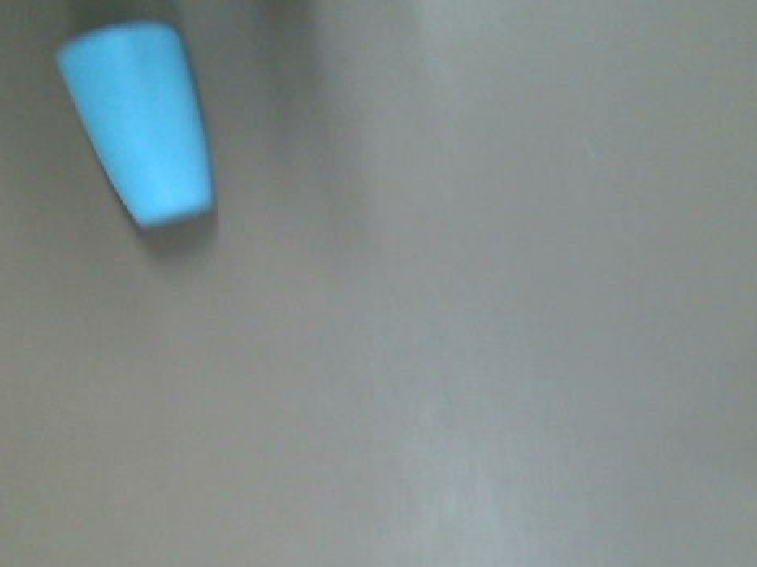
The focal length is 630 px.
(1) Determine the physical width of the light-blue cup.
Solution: 2.7 inches
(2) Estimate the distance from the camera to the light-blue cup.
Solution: 14.8 inches
